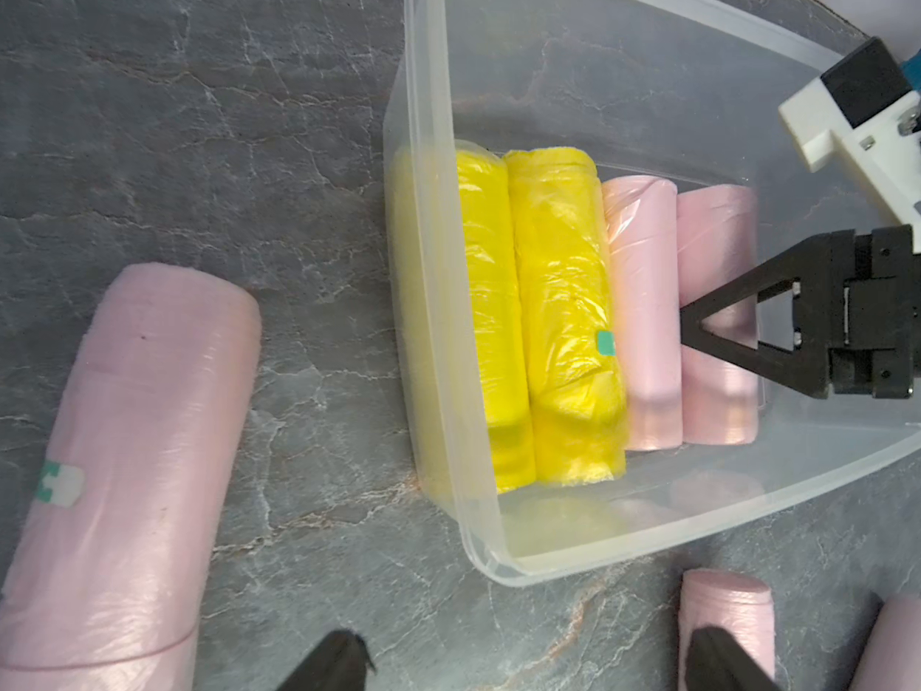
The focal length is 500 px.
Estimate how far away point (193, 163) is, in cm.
19.5
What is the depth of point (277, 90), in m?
0.213
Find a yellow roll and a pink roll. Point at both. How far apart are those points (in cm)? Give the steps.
Yellow roll: pixel (558, 218), depth ≈ 21.9 cm
Pink roll: pixel (80, 686), depth ≈ 13.0 cm
Difference across the image ≈ 19.4 cm
Depth difference = 21.9 - 13.0 = 8.9 cm
Distance = √(difference across the image² + depth difference²) = √(19.4² + 8.9²) = 21.3 cm
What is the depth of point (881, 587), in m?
0.414
